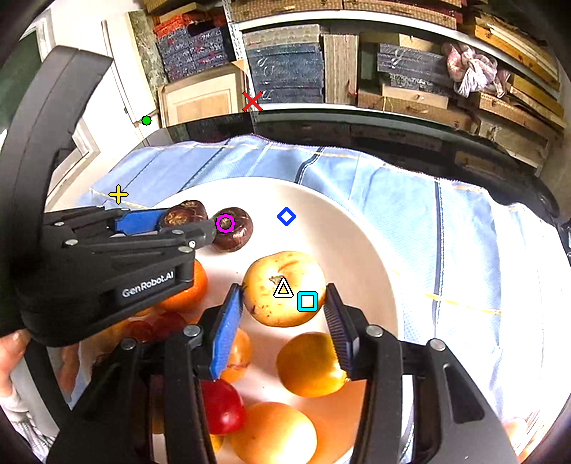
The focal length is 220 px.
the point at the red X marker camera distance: 104.3 cm
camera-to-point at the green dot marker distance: 109.9 cm
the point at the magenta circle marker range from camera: 17.5 cm
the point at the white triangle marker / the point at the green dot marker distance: 155.1 cm
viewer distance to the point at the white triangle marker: 10.6 cm
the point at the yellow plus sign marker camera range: 31.3 cm
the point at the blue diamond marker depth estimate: 18.1 cm
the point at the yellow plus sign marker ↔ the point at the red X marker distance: 99.4 cm
